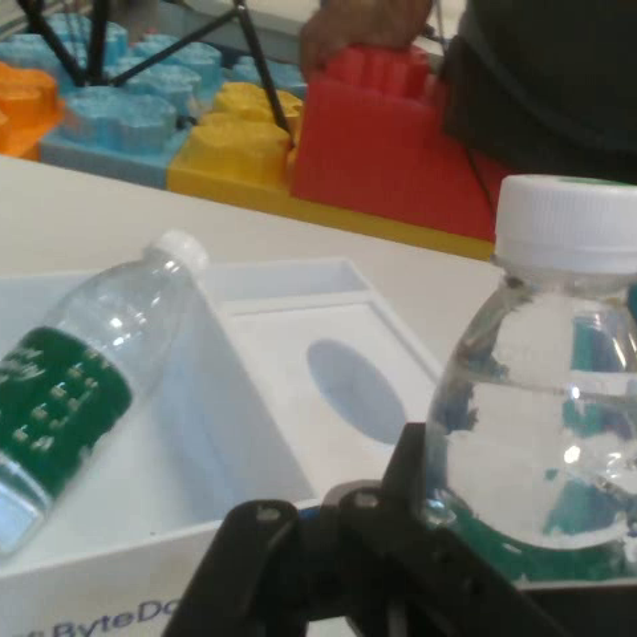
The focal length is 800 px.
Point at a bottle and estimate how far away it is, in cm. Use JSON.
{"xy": [33, 421], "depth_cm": 35.4}
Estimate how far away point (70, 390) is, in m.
0.368
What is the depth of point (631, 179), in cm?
93.4
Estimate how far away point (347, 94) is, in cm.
93.4
